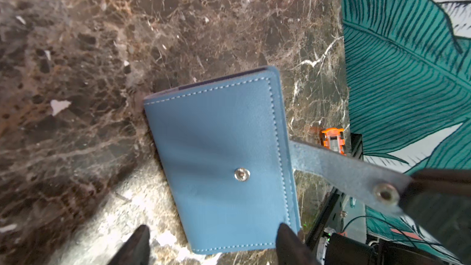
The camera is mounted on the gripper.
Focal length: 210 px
what in-plane offset gets the end effector aligned with the slate-blue card holder near (218, 122) in the wrist cam view
Tell me briefly. Slide 1 cm right and 3 cm up.
In the approach direction, what's the distance between the fingertips and the slate-blue card holder near (218, 122)? Tell me briefly. About 4 cm.
